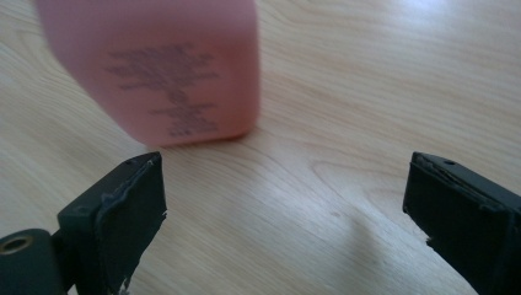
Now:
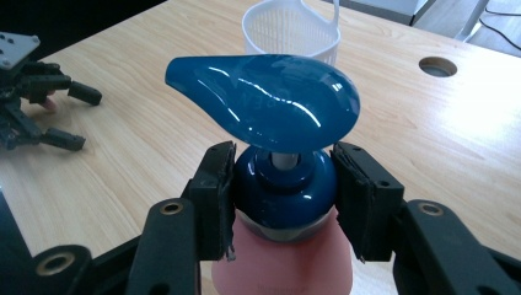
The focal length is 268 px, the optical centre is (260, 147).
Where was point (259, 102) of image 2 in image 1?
moved
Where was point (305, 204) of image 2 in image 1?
moved
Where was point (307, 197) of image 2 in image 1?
moved
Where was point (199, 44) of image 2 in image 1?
out of view
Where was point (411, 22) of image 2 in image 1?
out of view
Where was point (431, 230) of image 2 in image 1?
on the gripper
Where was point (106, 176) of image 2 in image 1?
out of view
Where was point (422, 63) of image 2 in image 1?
out of view
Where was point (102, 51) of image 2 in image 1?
out of view
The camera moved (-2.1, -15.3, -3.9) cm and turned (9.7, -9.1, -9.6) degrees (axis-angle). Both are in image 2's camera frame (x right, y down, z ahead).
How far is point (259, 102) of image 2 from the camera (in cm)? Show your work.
Same point in image 1: it moved, so can't triangulate
Depth by eye ≈ 5.5 cm
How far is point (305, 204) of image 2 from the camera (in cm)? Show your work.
Same point in image 1: it moved, so can't triangulate
Depth by eye ≈ 7.5 cm
